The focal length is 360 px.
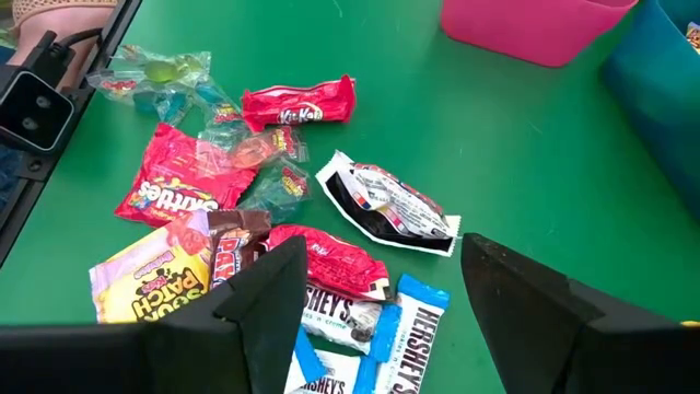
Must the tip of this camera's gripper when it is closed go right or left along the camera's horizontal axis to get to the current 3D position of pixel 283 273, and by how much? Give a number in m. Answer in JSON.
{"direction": "left", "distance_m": 0.025}

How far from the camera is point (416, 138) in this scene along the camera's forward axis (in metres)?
0.270

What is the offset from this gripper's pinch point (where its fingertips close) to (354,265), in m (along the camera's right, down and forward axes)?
(-0.007, 0.023, 0.107)

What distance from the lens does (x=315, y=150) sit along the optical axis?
0.876ft

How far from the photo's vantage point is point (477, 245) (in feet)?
0.313

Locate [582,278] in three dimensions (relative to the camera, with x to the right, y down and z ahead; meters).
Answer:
(0.155, 0.054, 0.234)

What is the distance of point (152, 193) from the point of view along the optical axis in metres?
0.243

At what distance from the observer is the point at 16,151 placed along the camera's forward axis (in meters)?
0.261

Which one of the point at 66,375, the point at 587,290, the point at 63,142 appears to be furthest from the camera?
the point at 63,142

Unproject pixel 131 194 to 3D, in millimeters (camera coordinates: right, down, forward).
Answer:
(-152, -2, 247)

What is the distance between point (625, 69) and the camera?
0.262 meters

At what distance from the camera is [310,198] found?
0.250m

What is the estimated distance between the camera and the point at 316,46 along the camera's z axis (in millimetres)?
301

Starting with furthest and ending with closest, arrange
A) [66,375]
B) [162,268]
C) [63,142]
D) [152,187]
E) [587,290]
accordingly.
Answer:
[63,142] > [152,187] > [162,268] > [587,290] > [66,375]

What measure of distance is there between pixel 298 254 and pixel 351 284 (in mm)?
129

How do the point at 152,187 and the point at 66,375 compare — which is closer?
the point at 66,375

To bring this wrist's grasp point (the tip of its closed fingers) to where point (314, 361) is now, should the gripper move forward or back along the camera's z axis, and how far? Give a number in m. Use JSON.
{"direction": "forward", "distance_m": 0.093}

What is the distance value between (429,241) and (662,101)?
0.191 metres

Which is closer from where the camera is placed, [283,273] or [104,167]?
[283,273]

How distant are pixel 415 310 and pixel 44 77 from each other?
0.991 ft

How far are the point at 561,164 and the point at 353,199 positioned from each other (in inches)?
6.28

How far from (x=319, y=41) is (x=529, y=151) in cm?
19.2

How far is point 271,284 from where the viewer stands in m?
0.074

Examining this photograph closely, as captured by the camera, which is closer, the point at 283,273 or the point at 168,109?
the point at 283,273

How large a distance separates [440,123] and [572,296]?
0.223 meters

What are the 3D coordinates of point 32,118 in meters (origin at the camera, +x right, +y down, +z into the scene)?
(-0.215, -0.053, 0.240)

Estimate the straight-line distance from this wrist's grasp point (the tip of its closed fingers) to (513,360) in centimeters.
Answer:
4.4
